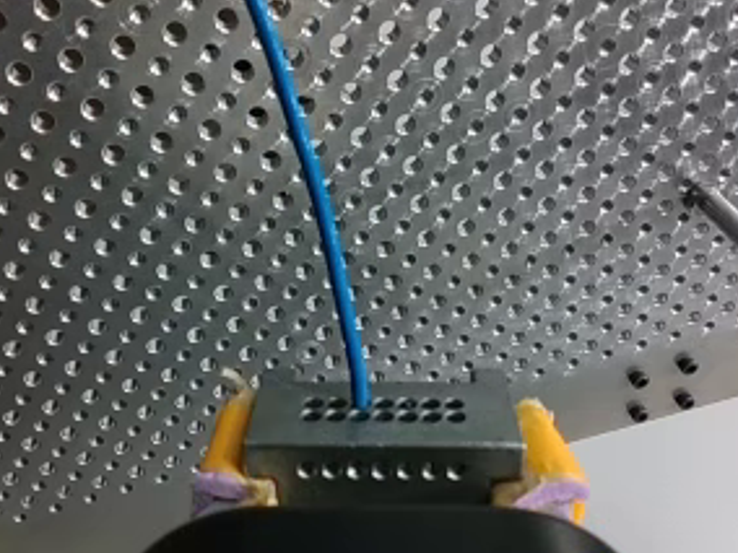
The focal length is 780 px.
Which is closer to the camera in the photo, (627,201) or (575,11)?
(575,11)

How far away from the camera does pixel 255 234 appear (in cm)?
35.7

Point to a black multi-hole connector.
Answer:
[380, 455]

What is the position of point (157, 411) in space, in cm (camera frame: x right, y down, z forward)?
(-11.0, 7.0, 40.6)

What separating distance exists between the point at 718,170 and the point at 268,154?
218 millimetres

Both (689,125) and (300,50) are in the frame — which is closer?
(300,50)

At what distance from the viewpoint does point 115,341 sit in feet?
1.233

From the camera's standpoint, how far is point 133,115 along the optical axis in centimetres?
31.5

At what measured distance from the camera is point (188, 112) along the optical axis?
0.319 metres

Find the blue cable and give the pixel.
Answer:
[323, 196]

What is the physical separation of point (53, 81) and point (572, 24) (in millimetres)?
208

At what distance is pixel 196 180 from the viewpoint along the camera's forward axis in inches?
13.23

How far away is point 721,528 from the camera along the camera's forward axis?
2.939 ft

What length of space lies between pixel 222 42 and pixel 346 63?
50 millimetres

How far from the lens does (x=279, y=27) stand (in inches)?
12.07

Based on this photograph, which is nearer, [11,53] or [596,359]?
[11,53]

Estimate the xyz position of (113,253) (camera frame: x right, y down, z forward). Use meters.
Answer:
(-0.113, -0.010, 0.348)

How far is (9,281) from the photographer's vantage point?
347mm

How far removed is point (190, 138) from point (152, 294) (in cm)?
8.3
